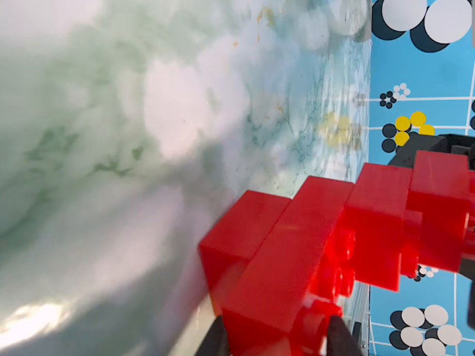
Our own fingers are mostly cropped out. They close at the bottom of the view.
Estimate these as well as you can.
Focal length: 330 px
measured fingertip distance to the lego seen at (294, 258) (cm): 2.2
